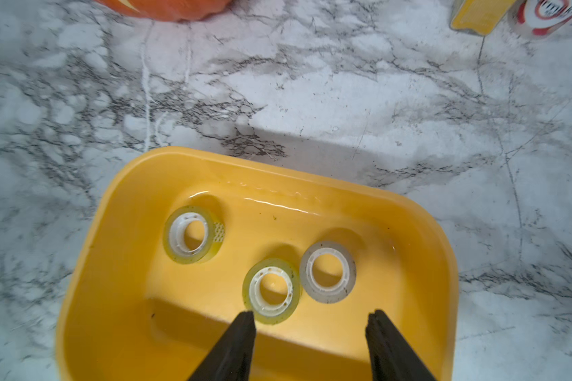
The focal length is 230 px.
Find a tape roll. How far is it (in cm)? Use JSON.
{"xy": [270, 314], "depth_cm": 18.3}
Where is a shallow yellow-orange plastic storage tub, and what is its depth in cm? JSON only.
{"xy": [148, 311], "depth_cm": 20.2}
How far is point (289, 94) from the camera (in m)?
0.24
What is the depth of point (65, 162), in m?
0.24
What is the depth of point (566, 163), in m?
0.21
